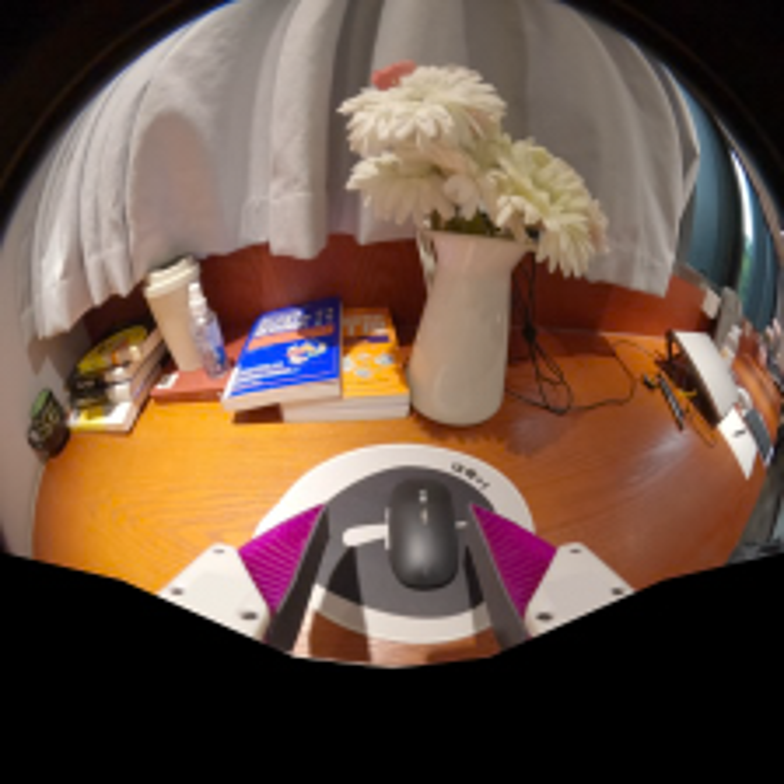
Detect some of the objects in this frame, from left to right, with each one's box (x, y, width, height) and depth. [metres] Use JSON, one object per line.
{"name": "white paper cup", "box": [144, 256, 59, 115], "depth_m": 0.295}
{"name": "red book", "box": [150, 336, 95, 66], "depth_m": 0.365}
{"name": "clear plastic bottle", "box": [189, 284, 39, 94], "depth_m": 0.338}
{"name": "blue book", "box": [220, 298, 123, 112], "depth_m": 0.371}
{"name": "orange book", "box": [280, 308, 130, 112], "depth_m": 0.355}
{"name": "round gray mouse pad", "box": [318, 466, 176, 154], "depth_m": 0.223}
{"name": "white flower", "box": [346, 154, 109, 70], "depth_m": 0.198}
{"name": "black computer mouse", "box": [388, 480, 70, 108], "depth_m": 0.239}
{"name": "white vase", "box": [406, 231, 122, 196], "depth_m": 0.321}
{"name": "white flower", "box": [444, 175, 39, 42], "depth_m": 0.165}
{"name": "white flower", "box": [494, 140, 112, 136], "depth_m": 0.168}
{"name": "black cable", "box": [508, 259, 129, 157], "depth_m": 0.445}

